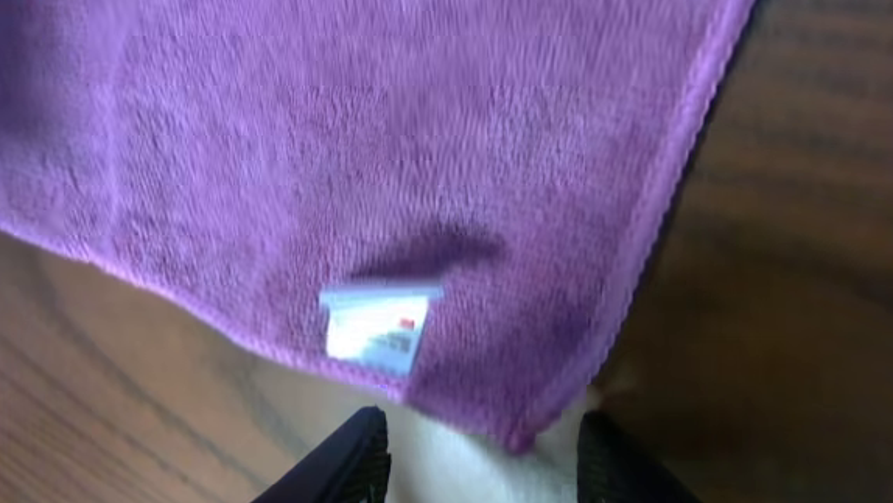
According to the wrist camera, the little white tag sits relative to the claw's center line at 2.0 cm up.
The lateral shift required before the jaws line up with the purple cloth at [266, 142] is 4.8 cm left.
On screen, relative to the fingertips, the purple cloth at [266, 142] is higher.
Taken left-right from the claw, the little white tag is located 2.1 cm left.
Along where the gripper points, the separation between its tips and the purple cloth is 4.1 cm.
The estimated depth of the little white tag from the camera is 10.2 cm.
